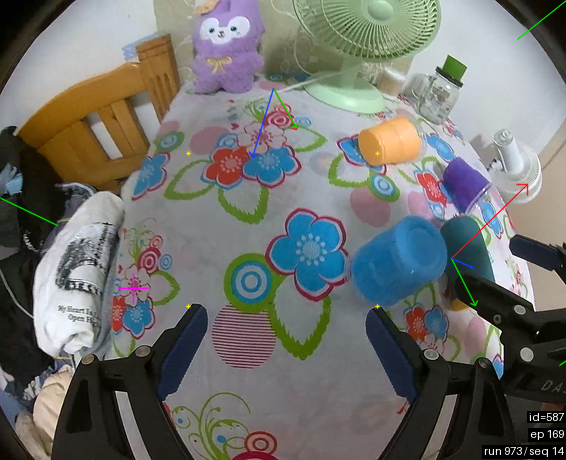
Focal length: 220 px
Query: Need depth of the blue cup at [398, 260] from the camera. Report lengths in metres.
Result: 0.136
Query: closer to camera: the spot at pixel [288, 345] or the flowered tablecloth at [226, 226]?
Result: spot at pixel [288, 345]
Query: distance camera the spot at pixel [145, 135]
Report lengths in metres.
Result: 0.461
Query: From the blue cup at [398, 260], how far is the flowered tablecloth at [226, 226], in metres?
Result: 0.166
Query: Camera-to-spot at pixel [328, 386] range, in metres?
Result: 0.165
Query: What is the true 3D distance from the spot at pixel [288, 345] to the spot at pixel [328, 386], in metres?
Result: 0.055
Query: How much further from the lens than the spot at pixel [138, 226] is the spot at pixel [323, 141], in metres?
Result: 0.075
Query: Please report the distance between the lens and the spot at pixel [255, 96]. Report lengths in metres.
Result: 0.334
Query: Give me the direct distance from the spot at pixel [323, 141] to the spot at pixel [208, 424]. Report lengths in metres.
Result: 0.372
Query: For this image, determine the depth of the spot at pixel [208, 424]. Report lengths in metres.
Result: 0.141
